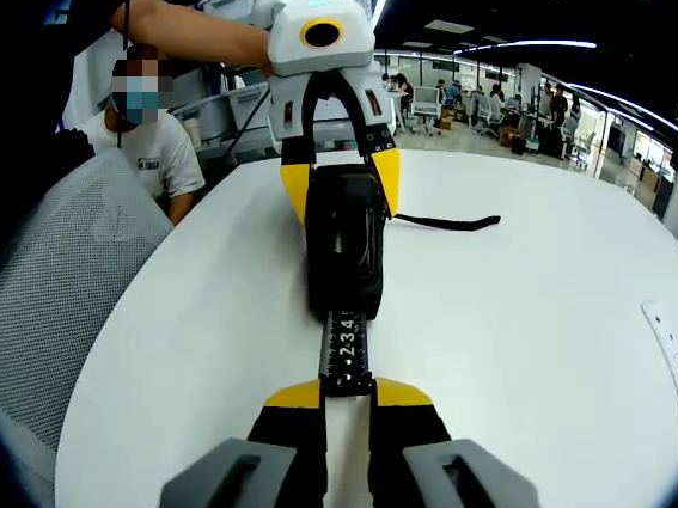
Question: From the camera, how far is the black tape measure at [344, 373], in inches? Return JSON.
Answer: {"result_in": 4.8}

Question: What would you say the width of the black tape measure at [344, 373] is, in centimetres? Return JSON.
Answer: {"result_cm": 2.5}

